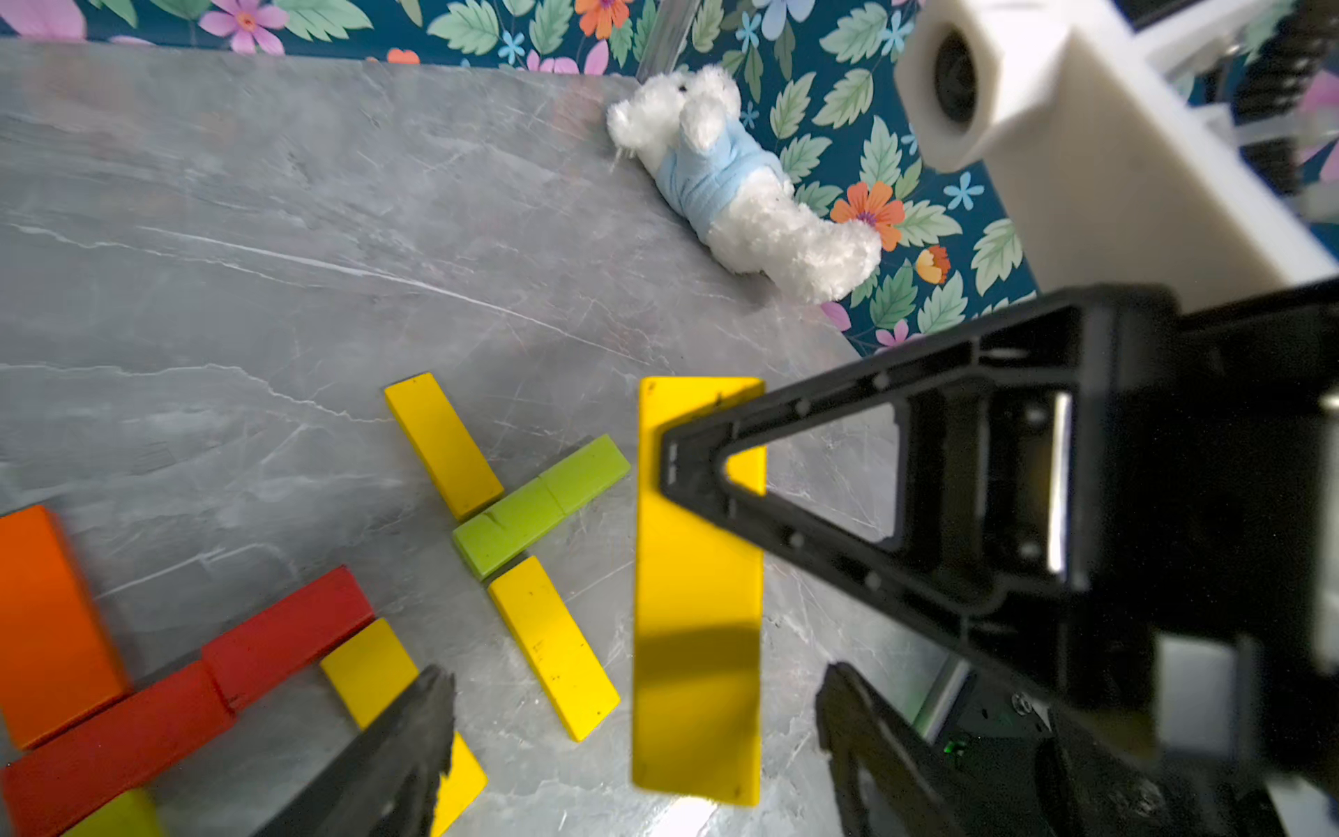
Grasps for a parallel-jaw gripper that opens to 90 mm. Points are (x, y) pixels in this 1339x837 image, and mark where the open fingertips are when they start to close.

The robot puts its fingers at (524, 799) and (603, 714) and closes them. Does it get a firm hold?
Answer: No

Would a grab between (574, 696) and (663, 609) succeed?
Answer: No

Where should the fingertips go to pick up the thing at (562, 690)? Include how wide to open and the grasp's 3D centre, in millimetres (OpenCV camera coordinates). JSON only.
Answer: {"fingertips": [[509, 679], [585, 617]], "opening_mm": 52, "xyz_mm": [-55, 121, 267]}

